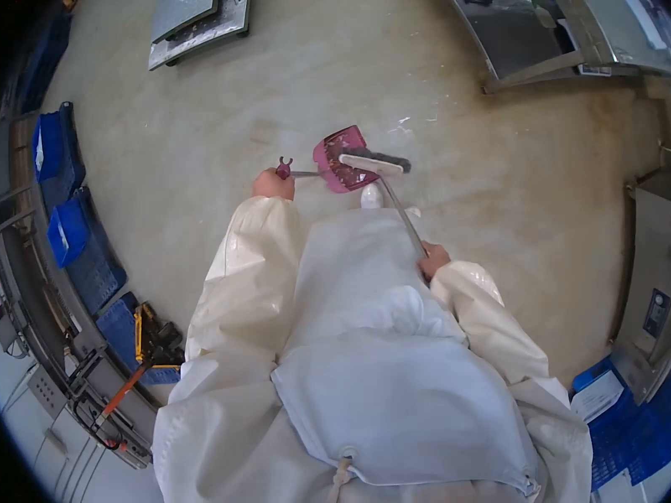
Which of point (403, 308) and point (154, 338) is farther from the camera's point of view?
point (154, 338)

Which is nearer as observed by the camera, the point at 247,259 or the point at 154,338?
the point at 247,259

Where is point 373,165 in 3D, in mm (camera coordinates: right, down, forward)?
(155, -359, 1022)

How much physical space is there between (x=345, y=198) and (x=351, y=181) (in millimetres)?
110

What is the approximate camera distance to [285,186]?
0.45m

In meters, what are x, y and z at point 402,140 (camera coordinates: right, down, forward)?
(0.295, -0.507, 1.064)

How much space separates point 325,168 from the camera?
106.6 cm

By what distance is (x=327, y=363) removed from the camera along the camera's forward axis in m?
0.23

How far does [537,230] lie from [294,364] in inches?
54.44

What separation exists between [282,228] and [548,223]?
1394 mm

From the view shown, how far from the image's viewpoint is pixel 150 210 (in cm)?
129.6

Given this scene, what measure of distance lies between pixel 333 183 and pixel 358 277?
0.75 m

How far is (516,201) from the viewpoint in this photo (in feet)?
3.44

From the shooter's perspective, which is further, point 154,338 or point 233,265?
point 154,338

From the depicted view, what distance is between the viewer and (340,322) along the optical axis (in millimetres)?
344

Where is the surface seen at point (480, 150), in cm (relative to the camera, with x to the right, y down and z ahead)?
(67.5, -48.4, 100.7)

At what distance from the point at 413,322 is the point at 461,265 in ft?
0.52

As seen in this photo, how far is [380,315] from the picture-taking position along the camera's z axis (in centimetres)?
34.4

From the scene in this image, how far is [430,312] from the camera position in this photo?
353mm

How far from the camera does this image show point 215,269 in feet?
1.18

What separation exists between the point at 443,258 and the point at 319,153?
749 mm
